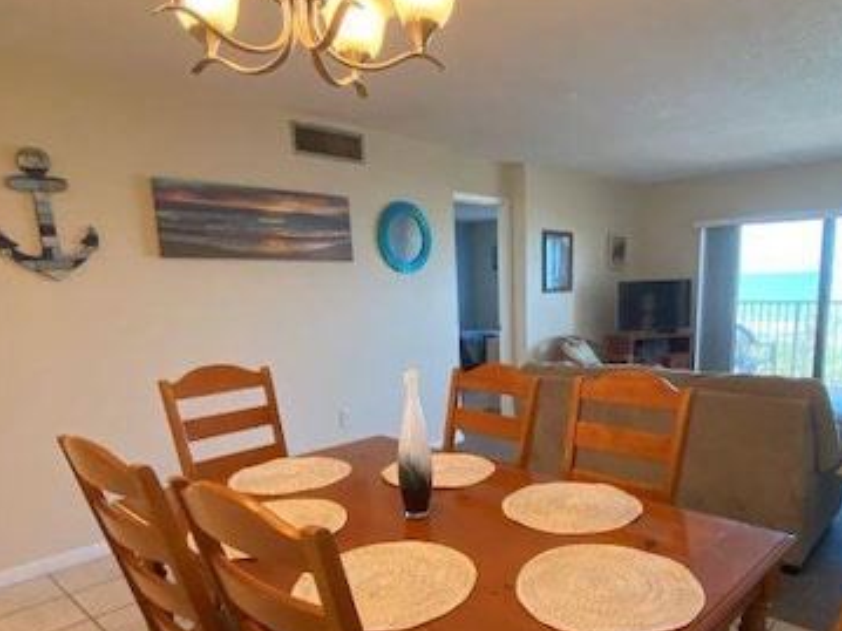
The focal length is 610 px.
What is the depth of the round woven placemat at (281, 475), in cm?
181.6
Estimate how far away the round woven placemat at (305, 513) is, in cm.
152.6
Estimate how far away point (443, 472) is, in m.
1.827
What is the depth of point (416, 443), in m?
1.463
